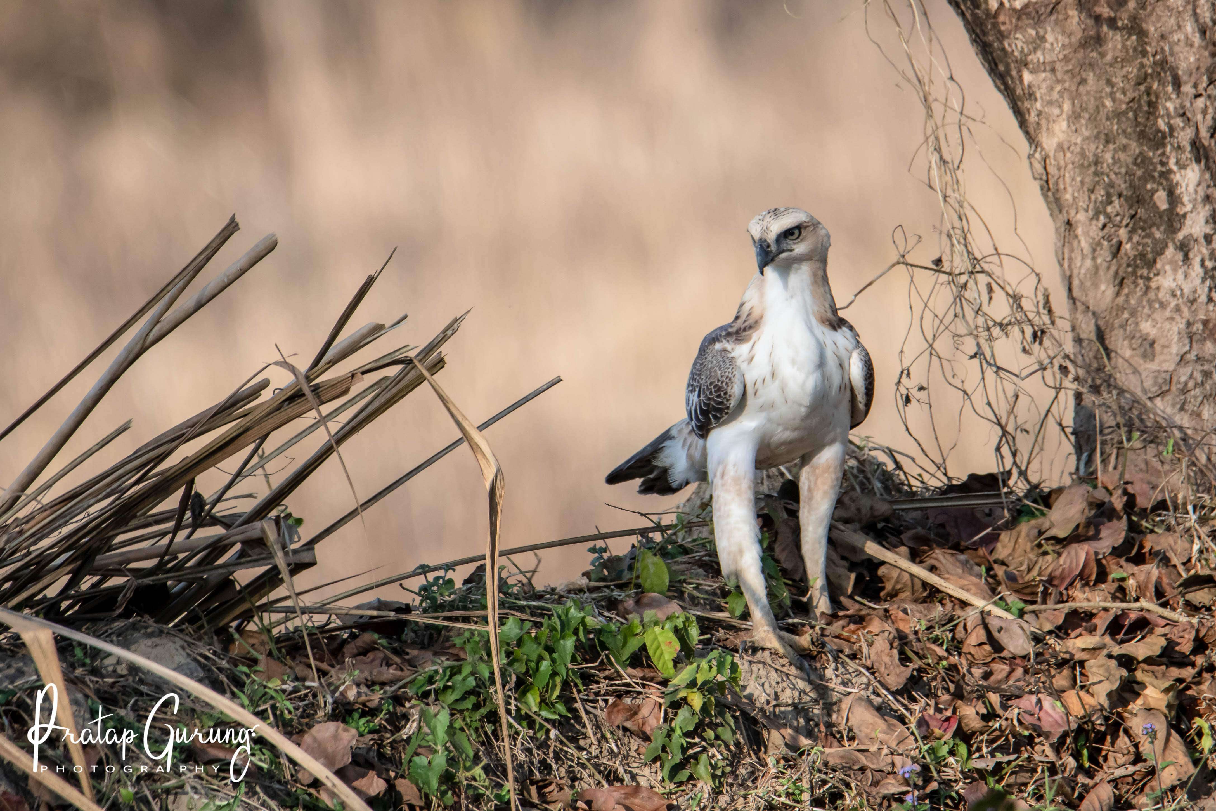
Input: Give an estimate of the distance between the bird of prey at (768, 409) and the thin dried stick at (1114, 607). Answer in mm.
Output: I'd say 566 millimetres.
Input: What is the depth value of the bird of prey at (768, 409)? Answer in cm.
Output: Its depth is about 193.7 centimetres.
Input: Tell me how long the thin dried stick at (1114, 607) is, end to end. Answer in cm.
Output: Roughly 24.2 centimetres at its longest.
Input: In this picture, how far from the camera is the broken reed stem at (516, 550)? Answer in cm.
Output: The camera is 194.4 centimetres from the broken reed stem at (516, 550).
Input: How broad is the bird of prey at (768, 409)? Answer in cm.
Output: I'd put it at 24.9 centimetres.
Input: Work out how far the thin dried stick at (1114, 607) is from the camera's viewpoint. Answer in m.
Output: Estimated at 1.934 metres.
